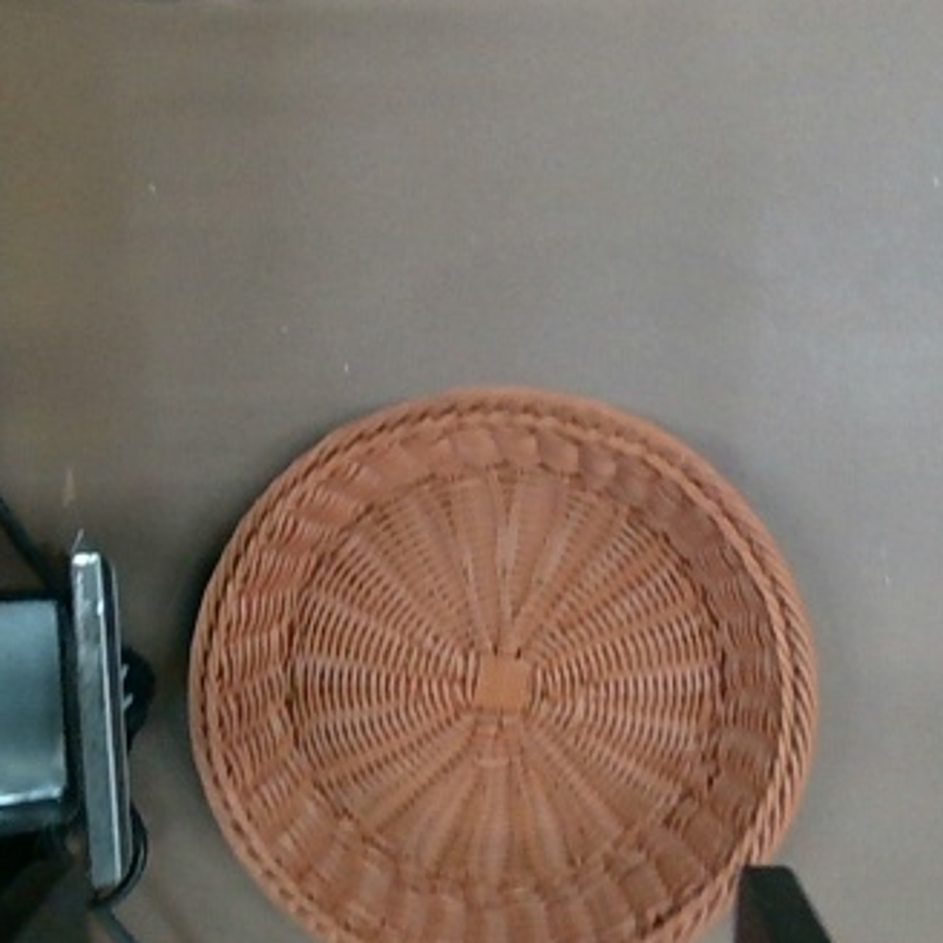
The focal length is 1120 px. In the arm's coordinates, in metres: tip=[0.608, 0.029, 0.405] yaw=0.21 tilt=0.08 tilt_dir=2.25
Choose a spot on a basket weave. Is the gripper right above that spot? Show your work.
Basket weave: pixel (507, 668)
Where the gripper would land: (506, 558)
Gap right in the image ≈ 0.000 m
Gap up in the image ≈ -0.055 m
Image right, in the arm's axes = (cos(yaw), sin(yaw)) = (cos(0.21), sin(0.21)) = (0.978, 0.208)
Image up, in the arm's axes = (-sin(yaw), cos(yaw)) = (-0.208, 0.978)
Move = gap right * image right + gap up * image up = 0.000 * (0.978, 0.208) + (-0.055) * (-0.208, 0.978) = (0.011, -0.054) m
New position = tip + move = (0.608, 0.029) + (0.011, -0.054) = (0.619, -0.025) m
Length of the move = sqrt(0.011^2 + (-0.054)^2) = 0.055 m
Lined up (within 0.02 m)? 0.055 >= 0.02, so no
